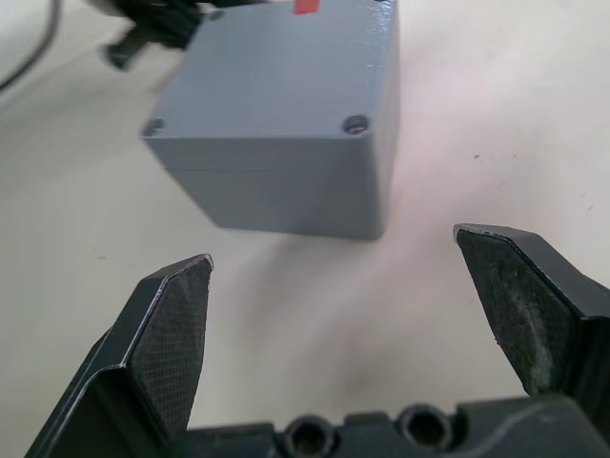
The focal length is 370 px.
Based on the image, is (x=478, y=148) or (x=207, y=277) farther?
(x=478, y=148)

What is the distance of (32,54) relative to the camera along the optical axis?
0.241 meters

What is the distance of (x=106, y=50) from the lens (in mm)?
222

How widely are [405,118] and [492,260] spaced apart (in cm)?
10.6

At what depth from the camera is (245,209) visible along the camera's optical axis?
0.143 metres

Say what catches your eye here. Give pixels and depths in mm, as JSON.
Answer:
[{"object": "lid", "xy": [277, 90], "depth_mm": 116}]

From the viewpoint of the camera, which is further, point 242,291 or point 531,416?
point 242,291

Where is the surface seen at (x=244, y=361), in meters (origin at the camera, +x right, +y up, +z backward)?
(-0.018, -0.042, -0.118)

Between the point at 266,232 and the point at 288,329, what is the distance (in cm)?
4.4

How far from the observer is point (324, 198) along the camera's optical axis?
0.419 ft

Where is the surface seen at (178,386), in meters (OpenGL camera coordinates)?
(-0.025, -0.032, -0.074)

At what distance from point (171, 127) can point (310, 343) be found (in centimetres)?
8.4

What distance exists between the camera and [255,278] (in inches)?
5.57

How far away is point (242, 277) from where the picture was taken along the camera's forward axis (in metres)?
0.142

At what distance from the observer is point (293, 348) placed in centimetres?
12.4

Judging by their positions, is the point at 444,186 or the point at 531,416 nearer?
the point at 531,416

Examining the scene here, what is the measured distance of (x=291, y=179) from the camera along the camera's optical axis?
12.2 centimetres
